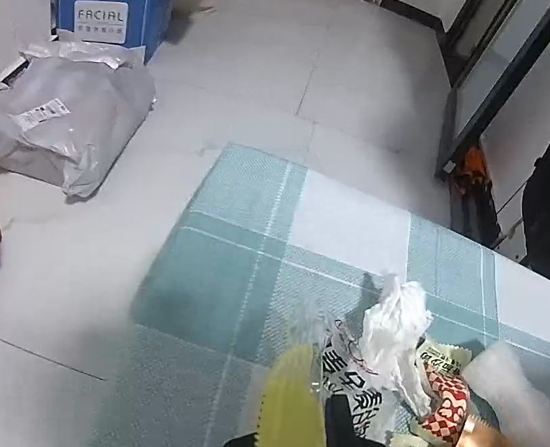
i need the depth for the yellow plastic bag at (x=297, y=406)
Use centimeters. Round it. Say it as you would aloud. nine centimetres
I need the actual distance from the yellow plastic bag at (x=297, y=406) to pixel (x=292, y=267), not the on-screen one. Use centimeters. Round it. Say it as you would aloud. thirteen centimetres
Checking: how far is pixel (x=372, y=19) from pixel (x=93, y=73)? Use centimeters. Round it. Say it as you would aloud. one hundred forty-nine centimetres
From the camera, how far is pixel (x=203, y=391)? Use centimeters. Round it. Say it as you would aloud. seventeen centimetres
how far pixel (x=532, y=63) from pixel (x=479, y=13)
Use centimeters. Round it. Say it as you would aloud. one hundred seventeen centimetres
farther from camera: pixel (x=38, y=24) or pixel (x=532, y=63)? pixel (x=38, y=24)
